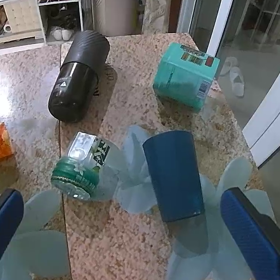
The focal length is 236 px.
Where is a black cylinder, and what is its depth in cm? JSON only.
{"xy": [78, 76], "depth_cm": 38.7}
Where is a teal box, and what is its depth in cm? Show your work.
Pixel: (186, 76)
Endpoints: (158, 65), (211, 86)
Size in pixels = sqrt((211 - 158)**2 + (86 - 65)**2) = 57 px
Actual size ~ 9.3 cm
Distance from the camera = focal length * actual size / size in pixels = 236 * 9.3 / 57 = 38.5 cm
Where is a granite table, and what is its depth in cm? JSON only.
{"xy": [120, 263], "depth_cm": 28.5}
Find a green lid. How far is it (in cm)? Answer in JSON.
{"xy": [82, 164], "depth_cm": 30.4}
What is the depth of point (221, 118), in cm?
43.0
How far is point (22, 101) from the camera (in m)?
0.445
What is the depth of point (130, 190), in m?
0.349
